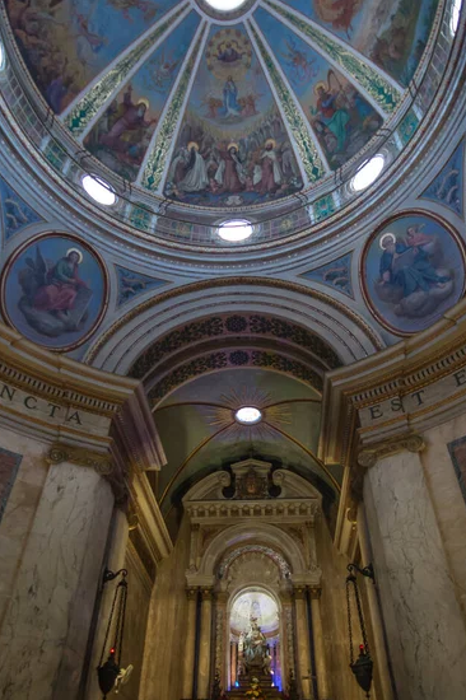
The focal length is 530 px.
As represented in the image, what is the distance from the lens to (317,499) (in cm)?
1621

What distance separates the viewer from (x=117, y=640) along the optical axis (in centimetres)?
1034

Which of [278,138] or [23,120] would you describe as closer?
[23,120]

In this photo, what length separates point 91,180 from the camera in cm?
1369

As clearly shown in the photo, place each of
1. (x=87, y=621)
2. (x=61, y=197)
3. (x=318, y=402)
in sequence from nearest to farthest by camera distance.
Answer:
(x=87, y=621) < (x=61, y=197) < (x=318, y=402)

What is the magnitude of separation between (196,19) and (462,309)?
12.0 meters

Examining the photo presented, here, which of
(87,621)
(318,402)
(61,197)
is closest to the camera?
(87,621)

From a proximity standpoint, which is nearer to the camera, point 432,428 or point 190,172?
point 432,428

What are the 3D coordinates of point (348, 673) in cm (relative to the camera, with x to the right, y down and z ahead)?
(292, 821, 1341)

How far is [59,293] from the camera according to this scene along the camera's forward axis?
450 inches

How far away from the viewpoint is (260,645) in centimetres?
1406

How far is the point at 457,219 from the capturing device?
10234 millimetres

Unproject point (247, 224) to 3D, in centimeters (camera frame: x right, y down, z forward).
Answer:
(40, -341, 1462)

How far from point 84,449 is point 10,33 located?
934 centimetres

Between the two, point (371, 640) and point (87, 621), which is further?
point (371, 640)

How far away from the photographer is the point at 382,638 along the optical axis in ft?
26.1

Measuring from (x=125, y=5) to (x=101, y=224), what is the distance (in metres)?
6.60

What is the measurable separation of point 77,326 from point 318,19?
1063 cm

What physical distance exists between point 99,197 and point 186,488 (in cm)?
902

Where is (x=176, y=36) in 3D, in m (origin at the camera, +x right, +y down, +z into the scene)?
(-1.62, -8.99, 15.48)

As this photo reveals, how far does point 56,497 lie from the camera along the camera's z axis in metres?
8.77

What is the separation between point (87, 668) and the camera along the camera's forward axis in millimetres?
8069

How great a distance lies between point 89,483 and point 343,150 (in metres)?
10.6
